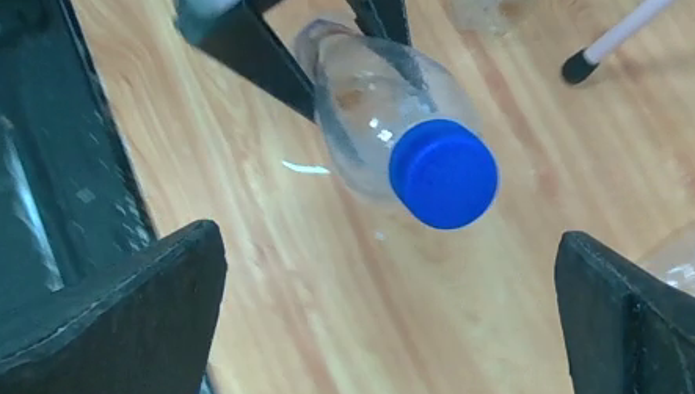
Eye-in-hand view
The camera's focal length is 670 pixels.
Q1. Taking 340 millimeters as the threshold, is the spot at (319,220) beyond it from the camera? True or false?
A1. True.

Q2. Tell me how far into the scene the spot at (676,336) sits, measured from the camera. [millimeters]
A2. 81 millimeters.

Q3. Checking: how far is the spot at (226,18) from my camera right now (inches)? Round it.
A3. 8 inches.

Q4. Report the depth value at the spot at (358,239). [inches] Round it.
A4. 18 inches.

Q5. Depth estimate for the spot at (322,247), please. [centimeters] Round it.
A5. 47 centimeters.

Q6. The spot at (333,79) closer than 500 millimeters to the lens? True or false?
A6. True.

